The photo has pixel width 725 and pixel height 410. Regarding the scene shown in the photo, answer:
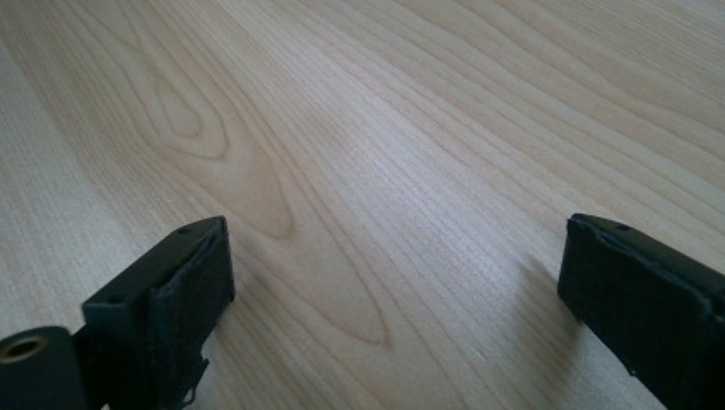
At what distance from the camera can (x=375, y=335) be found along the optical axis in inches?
3.67

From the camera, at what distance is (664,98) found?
13.1cm

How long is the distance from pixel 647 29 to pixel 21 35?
0.817 feet

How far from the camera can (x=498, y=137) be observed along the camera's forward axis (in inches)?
4.82

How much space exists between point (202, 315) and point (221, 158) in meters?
0.06

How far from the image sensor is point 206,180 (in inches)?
4.51

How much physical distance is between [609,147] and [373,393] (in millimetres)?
106

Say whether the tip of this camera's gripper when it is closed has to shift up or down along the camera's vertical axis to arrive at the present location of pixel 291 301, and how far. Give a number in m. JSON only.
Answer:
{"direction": "down", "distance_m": 0.019}

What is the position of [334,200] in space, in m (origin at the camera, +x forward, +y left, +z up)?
(0.111, 0.008, 0.001)

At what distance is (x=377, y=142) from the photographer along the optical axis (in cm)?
12.1

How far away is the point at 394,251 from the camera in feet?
0.34

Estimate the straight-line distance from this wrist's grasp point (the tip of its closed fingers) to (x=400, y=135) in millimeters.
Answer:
31

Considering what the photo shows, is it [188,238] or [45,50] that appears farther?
[45,50]

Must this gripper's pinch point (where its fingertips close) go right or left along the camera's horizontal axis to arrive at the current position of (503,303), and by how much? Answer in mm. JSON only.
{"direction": "right", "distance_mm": 28}

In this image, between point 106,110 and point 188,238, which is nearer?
point 188,238

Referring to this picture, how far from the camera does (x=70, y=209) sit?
11.0cm

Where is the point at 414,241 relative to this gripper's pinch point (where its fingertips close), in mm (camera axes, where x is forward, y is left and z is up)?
(-7, -6, -4)

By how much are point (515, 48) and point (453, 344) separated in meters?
0.11

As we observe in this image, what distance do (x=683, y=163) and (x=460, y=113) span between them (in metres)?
0.07

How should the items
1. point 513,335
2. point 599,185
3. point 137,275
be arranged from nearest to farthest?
point 137,275 < point 513,335 < point 599,185

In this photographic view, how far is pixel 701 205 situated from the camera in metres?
0.11

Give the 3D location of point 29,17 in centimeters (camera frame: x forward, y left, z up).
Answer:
(15.2, 13.6, 7.6)

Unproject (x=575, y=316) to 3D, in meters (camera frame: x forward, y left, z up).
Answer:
(0.095, -0.055, -0.029)

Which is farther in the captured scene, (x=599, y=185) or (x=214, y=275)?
(x=599, y=185)

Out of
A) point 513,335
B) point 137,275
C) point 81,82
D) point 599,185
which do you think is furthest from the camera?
point 81,82

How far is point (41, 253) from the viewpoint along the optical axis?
10.3 cm

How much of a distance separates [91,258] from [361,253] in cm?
7.5
